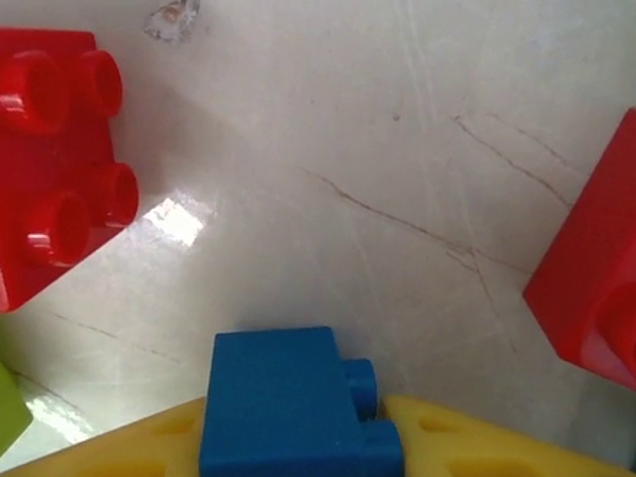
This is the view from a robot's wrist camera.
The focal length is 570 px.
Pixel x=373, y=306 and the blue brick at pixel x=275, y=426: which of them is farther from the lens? The farther one is pixel x=373, y=306.
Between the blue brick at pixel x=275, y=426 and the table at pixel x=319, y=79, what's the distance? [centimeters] approx 5 cm
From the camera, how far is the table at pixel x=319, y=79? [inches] Maybe 3 in.
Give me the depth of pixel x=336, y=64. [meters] 0.08 m or so.
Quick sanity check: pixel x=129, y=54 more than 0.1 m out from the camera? no
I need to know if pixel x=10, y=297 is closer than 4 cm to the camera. no
